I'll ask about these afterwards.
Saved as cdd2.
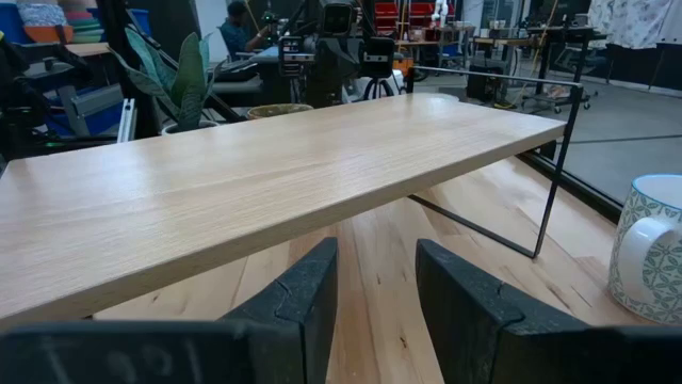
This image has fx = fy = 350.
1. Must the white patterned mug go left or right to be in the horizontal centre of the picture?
left
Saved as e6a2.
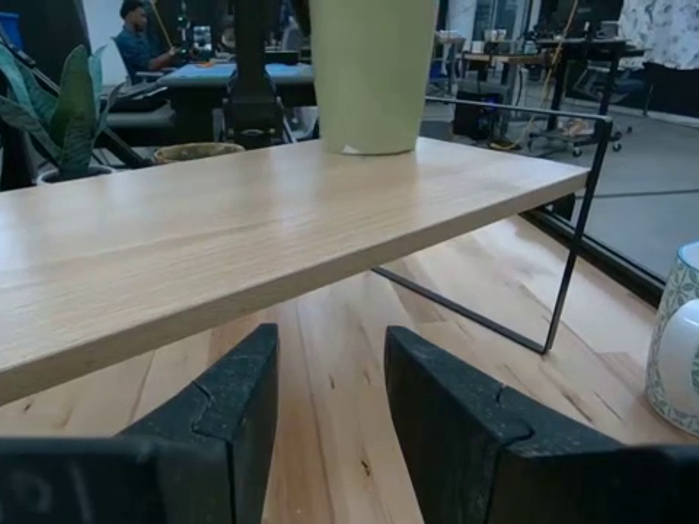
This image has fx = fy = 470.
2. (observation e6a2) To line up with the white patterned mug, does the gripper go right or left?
right
